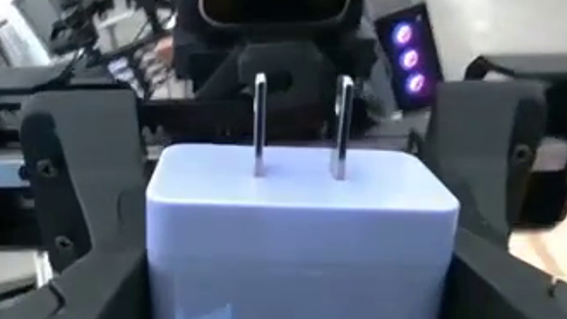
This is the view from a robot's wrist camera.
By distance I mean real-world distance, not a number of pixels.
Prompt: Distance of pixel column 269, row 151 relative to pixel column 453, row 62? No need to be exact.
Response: approx 3050 millimetres

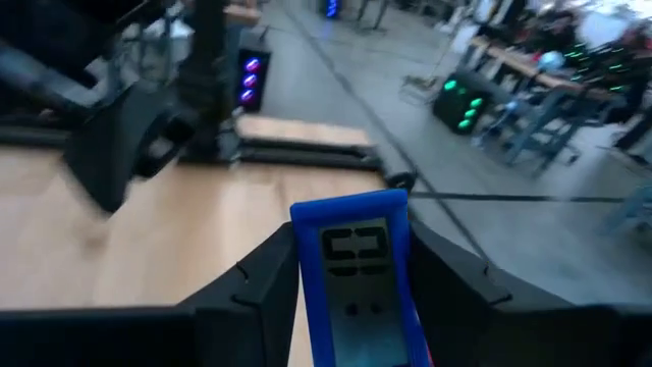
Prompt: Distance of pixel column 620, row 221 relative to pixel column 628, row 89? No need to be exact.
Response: approx 1440 millimetres

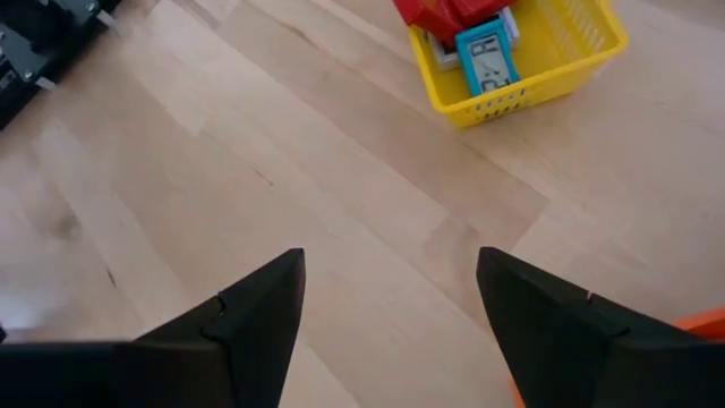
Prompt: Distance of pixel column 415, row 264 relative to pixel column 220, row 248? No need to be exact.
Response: approx 166 millimetres

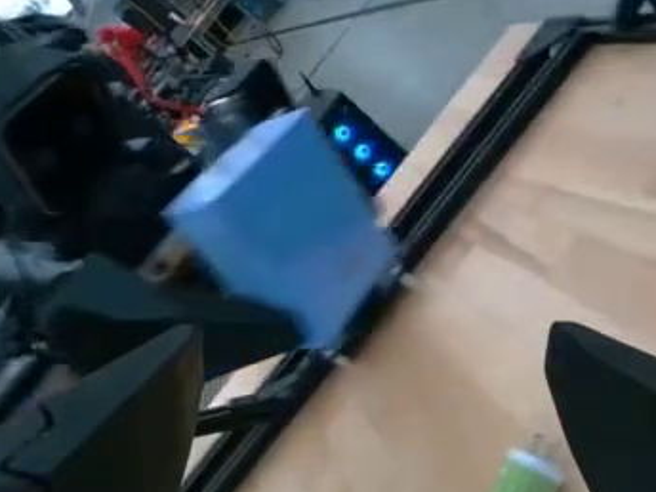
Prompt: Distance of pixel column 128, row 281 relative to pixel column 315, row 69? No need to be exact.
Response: approx 5111 millimetres

